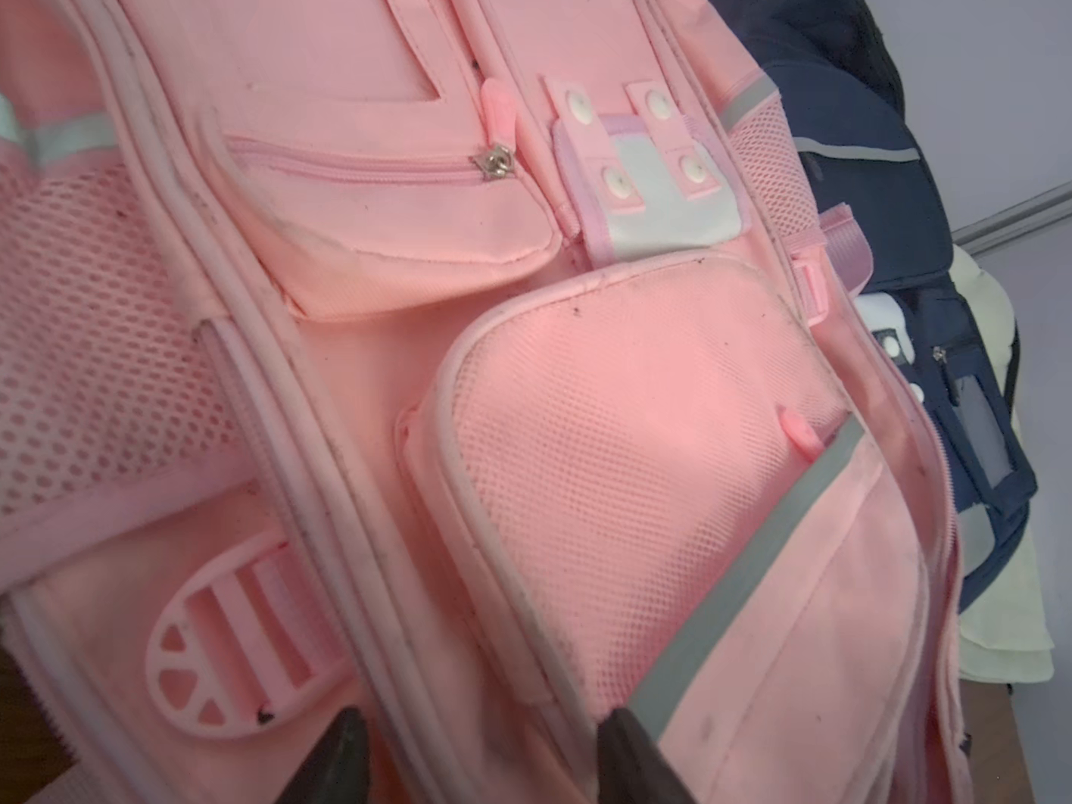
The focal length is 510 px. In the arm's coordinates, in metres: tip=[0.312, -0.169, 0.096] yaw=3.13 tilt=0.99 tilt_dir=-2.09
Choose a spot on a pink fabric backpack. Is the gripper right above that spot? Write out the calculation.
Pink fabric backpack: pixel (257, 265)
Going straight down, the gripper lands at: (470, 684)
Offset right in the image ≈ -0.047 m
Offset up in the image ≈ 0.072 m
Image right, in the arm's axes = (cos(yaw), sin(yaw)) = (cos(3.13), sin(3.13)) = (-1.000, 0.012)
Image up, in the arm's axes = (-sin(yaw), cos(yaw)) = (-0.012, -1.000)
Move = offset right × image right + offset up × image up = -0.047 × (-1.000, 0.012) + 0.072 × (-0.012, -1.000) = (0.046, -0.073) m
Target = tip + move = (0.312, -0.169) + (0.046, -0.073) = (0.358, -0.242) m
Distance to move = √(0.046² + (-0.073)²) = 0.086 m
Lined up (within 0.02 m)? 0.086 ≥ 0.02, so no
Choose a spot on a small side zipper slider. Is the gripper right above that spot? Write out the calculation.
Small side zipper slider: pixel (493, 160)
Going straight down, the gripper lands at: (470, 684)
Offset right in the image ≈ 0.015 m
Offset up in the image ≈ 0.132 m
Image right, in the arm's axes = (cos(yaw), sin(yaw)) = (cos(3.13), sin(3.13)) = (-1.000, 0.012)
Image up, in the arm's axes = (-sin(yaw), cos(yaw)) = (-0.012, -1.000)
Move = offset right × image right + offset up × image up = 0.015 × (-1.000, 0.012) + 0.132 × (-0.012, -1.000) = (-0.017, -0.132) m
Target = tip + move = (0.312, -0.169) + (-0.017, -0.132) = (0.295, -0.301) m
Distance to move = √((-0.017)² + (-0.132)²) = 0.133 m
Lined up (within 0.02 m)? 0.133 ≥ 0.02, so no
